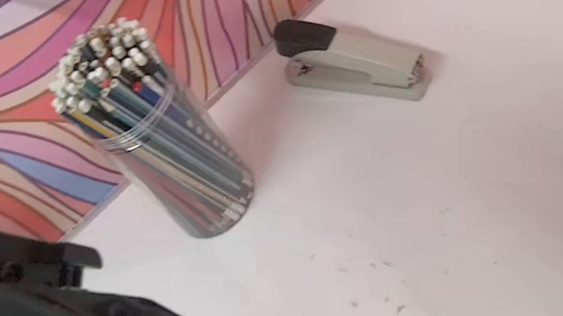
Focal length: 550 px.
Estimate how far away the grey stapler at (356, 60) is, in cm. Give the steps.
True size ≈ 14.2 cm
Edges: (278, 50), (424, 69)
Size in pixels = √((424 - 278)² + (69 - 50)²) = 147 px
Depth = focal length · true size / size in pixels = 550 · 14.2 / 147 = 53.1 cm
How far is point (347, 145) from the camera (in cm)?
50.1
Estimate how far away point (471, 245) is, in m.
0.403
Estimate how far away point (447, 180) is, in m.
0.438
